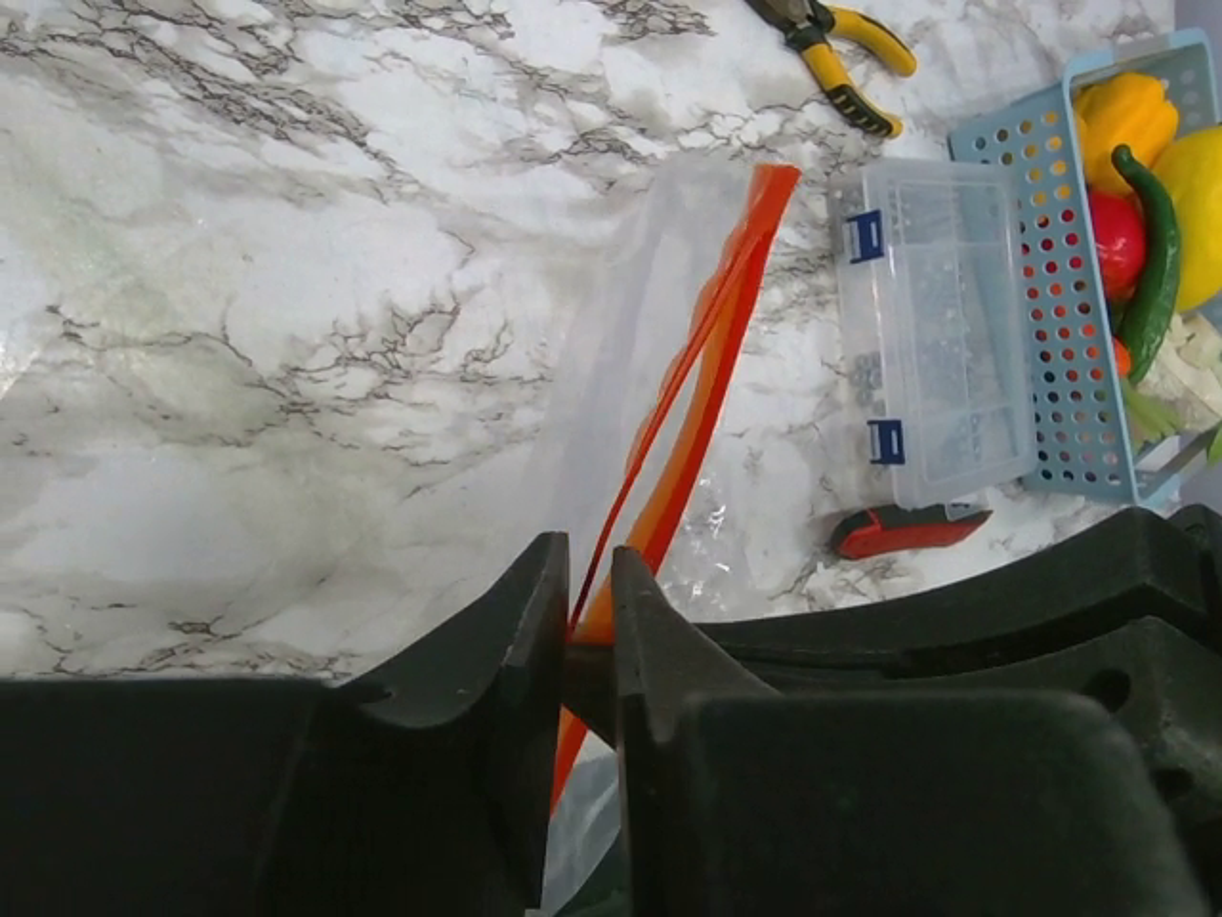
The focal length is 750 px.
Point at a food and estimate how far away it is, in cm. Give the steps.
Position in the image: (1190, 167)
Edge pixels: (1188, 136), (1188, 308)
Size in pixels = 308 - 136 = 172 px
Real size ≈ 11.5 cm
Depth = focal length · real size / size in pixels = 750 · 11.5 / 172 = 50.1 cm
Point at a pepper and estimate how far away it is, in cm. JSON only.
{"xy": [1121, 109], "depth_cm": 51.2}
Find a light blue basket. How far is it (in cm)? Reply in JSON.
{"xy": [1089, 459], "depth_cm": 50.9}
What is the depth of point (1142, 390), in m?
0.52
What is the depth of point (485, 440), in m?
0.34
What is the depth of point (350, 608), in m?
0.31
